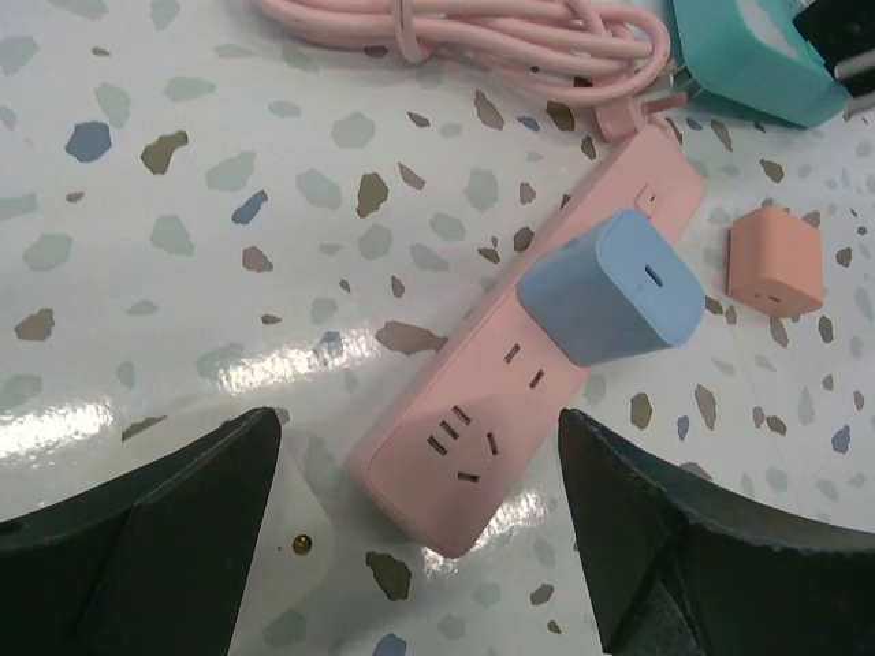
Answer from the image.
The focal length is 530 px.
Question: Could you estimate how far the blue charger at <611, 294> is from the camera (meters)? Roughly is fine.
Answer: Roughly 0.15 meters.

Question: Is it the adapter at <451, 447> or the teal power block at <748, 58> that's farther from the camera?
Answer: The teal power block sits farther back.

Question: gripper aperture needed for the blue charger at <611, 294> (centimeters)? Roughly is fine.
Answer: That'd be about 5 centimeters.

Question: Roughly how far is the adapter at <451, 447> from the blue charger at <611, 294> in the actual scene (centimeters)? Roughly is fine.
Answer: roughly 7 centimeters

